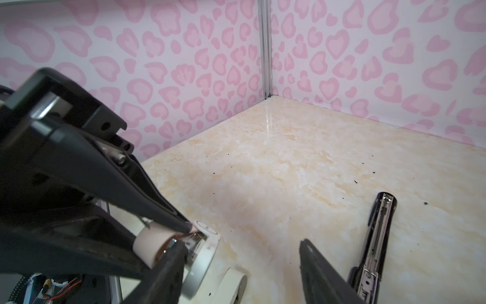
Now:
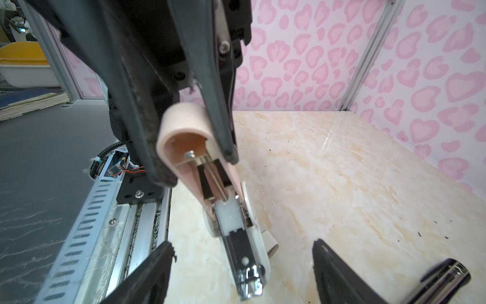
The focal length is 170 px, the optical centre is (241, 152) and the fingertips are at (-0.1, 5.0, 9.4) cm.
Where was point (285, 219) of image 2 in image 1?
[247, 239]
